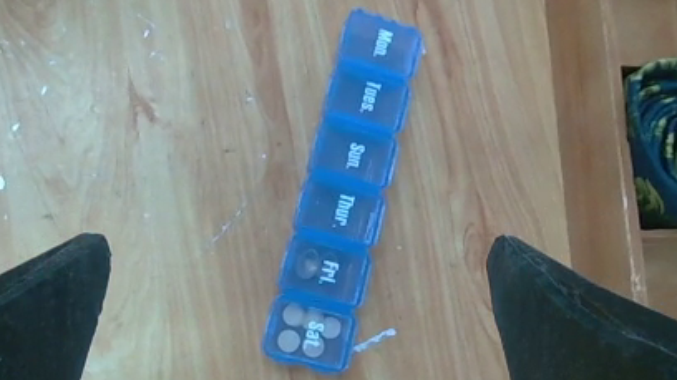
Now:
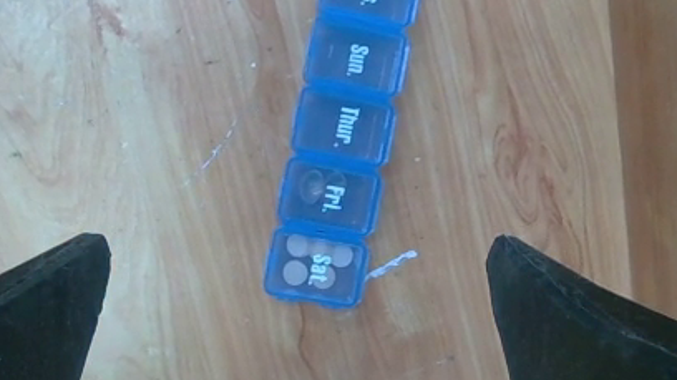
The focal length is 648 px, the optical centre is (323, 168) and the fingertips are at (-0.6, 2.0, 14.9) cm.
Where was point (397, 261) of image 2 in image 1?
[378, 338]
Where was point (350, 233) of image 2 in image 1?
[342, 304]
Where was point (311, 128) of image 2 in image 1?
[312, 210]
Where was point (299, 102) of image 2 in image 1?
[303, 188]
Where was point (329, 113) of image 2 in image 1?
[329, 199]
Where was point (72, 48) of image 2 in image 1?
[109, 129]
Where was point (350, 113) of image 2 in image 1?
[347, 200]
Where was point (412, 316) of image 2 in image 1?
out of view
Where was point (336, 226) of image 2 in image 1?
[329, 297]
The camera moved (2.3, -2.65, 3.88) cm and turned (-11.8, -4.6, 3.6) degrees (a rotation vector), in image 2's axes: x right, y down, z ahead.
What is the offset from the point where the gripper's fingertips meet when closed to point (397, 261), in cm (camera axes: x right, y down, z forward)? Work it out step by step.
Match in image 1: (378, 338)
Lens distortion: small
Without the rotation = (378, 338) rotated by (11.8, 4.6, -3.6) degrees = (435, 197)
Shift in y = 197 - 261 = -64 px
Pixels from centre = 197 - 168 = 29 px
Depth = (focal length · move down - pixels from centre · move ahead) / shift = (648 · (-2.65) - 29 · 3.88) / (-64) = (-1717.2 - 112.52) / (-64) = -1829.72 / (-64) = 28.6 cm
Right of the camera = (x - centre x) · depth / focal length = (397 - 323) · 28.6 / 648 = 3.3 cm
Down from the camera = (y - centre y) · depth / focal length = (261 - 168) · 28.6 / 648 = 4.1 cm
From the fingertips = (right, down, depth) - fingertips = (3.3, 4.1, 28.6) - (-0.6, 2.0, 14.9) = (3.9, 2.1, 13.7) cm
Would the fingertips close on that exact spot? no
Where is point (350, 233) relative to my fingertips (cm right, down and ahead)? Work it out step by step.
Match in image 1: (342, 304)
Lens distortion: small
Without the rotation = (342, 304) rotated by (11.8, 4.6, -3.6) degrees = (398, 166)
Shift in y = 166 - 233 = -67 px
Pixels from centre = 166 - 168 = -2 px
Depth = (focal length · move down - pixels from centre · move ahead) / shift = (648 · (-2.65) - (-2) · 3.88) / (-67) = (-1717.2 - (-7.76)) / (-67) = -1709.44 / (-67) = 25.5 cm
Right of the camera = (x - centre x) · depth / focal length = (350 - 323) · 25.5 / 648 = 1.1 cm
Down from the camera = (y - centre y) · depth / focal length = (233 - 168) · 25.5 / 648 = 2.6 cm
From the fingertips = (right, down, depth) - fingertips = (1.1, 2.6, 25.5) - (-0.6, 2.0, 14.9) = (1.7, 0.6, 10.6) cm
Would the fingertips close on that exact spot? no
